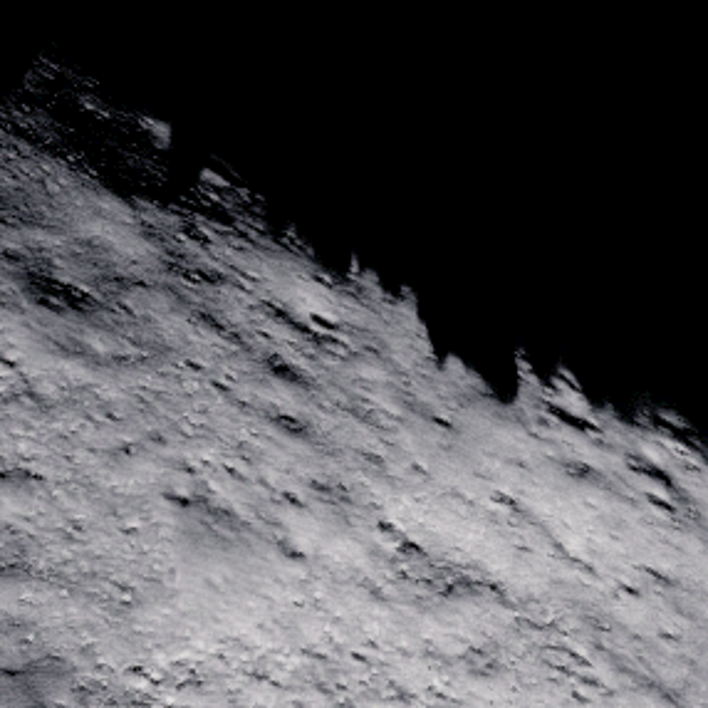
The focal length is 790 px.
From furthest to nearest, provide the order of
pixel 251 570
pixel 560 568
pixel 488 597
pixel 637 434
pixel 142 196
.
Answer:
pixel 637 434 > pixel 142 196 > pixel 560 568 > pixel 488 597 > pixel 251 570

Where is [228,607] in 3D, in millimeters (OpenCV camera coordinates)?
(-1295, 2816, 10278)

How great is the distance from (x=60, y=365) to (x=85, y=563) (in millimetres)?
2758

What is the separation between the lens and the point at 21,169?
43.6 feet

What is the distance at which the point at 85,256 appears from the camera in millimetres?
12810

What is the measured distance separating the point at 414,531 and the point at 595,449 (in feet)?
15.5

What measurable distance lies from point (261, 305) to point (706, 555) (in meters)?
9.04

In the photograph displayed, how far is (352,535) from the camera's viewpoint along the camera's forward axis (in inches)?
456

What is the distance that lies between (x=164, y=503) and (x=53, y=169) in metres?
6.09

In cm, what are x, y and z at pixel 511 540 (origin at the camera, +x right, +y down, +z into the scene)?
(251, 279, 1259)

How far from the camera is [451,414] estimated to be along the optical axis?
45.7ft

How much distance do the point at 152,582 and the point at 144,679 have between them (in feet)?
3.37

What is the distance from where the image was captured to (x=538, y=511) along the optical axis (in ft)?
43.5

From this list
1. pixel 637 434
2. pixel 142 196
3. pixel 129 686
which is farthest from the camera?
pixel 637 434

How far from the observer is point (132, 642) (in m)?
9.64

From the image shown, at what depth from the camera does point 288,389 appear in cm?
1277

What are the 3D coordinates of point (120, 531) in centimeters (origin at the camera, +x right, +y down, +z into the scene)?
(-255, 192, 1035)

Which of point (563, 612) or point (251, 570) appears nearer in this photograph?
point (251, 570)

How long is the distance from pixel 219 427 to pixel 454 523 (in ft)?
12.2

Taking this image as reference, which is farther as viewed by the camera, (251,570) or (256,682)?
(251,570)

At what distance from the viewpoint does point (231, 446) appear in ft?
38.5

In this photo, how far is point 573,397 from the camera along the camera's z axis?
15.7 metres

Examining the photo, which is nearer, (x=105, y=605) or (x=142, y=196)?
(x=105, y=605)
